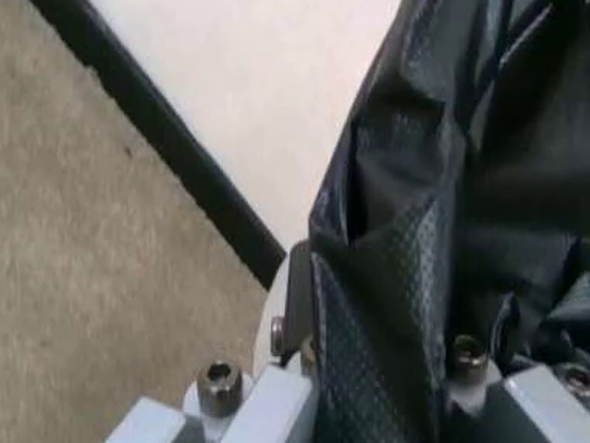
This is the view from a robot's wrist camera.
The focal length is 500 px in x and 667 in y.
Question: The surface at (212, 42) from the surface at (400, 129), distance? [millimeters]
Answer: About 455 millimetres.

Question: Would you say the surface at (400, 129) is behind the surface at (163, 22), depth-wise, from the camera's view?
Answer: No.

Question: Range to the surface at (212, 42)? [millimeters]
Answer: About 527 millimetres.

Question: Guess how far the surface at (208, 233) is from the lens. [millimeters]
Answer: About 616 millimetres.

